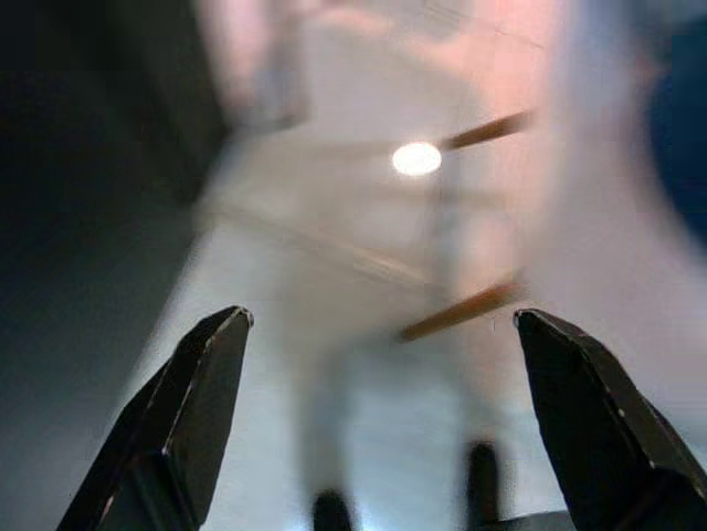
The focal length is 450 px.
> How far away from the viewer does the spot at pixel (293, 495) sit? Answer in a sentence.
It's 64 cm away.
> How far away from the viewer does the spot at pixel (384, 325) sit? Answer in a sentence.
It's 77 cm away.
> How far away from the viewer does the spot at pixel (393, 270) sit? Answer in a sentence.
It's 79 cm away.
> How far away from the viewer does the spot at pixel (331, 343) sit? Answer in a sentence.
It's 76 cm away.
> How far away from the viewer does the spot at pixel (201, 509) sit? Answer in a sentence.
It's 8 cm away.
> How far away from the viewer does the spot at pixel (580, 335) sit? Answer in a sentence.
It's 9 cm away.
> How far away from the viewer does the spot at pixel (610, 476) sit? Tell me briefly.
Maybe 7 cm.
